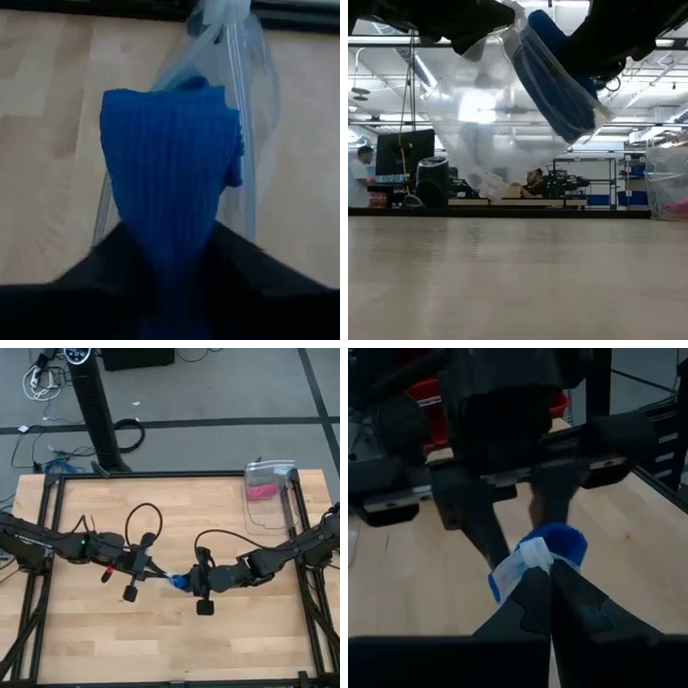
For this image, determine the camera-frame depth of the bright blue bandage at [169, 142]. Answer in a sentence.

In camera coordinates, the bright blue bandage at [169, 142] has a depth of 6.9cm.

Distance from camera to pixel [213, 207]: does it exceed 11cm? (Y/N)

N

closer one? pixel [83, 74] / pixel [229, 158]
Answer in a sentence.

Of pixel [83, 74] and pixel [229, 158], the one in front from the camera's view is pixel [229, 158].

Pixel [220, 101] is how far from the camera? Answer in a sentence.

The distance between the lens and pixel [220, 101] is 7.3cm.

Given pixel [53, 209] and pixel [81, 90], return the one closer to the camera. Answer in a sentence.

In the comparison between pixel [53, 209] and pixel [81, 90], the closer to the camera is pixel [53, 209].

